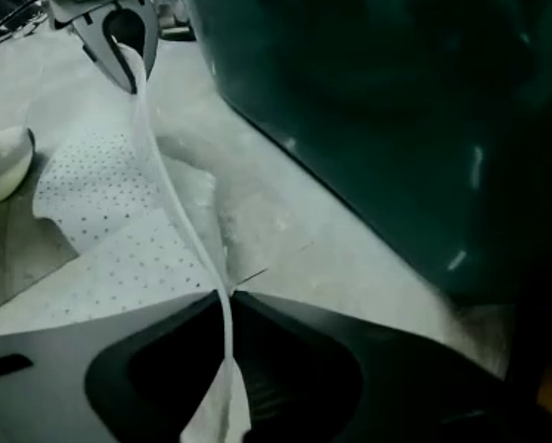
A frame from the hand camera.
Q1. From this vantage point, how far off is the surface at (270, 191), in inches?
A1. Somewhere near 13.4 in.

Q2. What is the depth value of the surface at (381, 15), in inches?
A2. Estimated at 6.1 in.

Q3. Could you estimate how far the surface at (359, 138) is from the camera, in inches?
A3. The camera is 10.5 in from the surface at (359, 138).

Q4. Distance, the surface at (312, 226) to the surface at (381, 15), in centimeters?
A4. It's about 26.6 cm.

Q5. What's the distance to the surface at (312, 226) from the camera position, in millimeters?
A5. I'd say 328 mm.

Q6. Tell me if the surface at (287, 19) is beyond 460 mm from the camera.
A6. no

